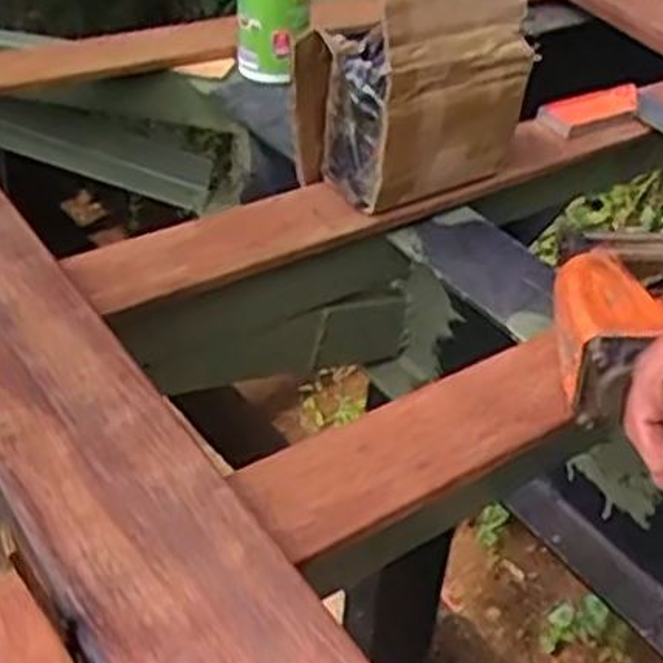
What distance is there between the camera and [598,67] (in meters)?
1.070

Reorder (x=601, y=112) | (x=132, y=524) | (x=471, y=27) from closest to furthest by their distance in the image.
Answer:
(x=132, y=524), (x=471, y=27), (x=601, y=112)

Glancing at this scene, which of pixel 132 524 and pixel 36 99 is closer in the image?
pixel 132 524

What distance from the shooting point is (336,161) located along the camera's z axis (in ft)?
2.276

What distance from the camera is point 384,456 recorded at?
515 mm

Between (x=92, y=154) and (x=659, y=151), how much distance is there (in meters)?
0.549

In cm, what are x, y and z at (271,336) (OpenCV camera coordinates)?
(-4.2, 0.3, 70.8)

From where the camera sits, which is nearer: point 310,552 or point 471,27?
point 310,552

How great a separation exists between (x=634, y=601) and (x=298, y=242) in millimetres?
325

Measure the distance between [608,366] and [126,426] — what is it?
0.245 metres

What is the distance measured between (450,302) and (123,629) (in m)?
0.400

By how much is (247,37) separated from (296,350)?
0.310m

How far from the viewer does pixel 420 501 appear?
0.497 meters

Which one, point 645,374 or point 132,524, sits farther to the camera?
point 132,524

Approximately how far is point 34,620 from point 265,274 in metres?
0.305

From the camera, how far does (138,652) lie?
396 millimetres

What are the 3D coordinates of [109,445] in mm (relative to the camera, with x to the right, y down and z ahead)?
(-104, 53, 480)

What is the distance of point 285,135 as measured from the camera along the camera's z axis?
2.838 ft

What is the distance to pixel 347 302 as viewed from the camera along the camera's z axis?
740 millimetres

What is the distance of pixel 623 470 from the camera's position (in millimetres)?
642

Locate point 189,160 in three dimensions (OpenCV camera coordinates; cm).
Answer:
(-14.4, -17.5, 101.2)

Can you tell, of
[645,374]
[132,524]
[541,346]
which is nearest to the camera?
[645,374]

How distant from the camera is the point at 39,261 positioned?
0.609 m
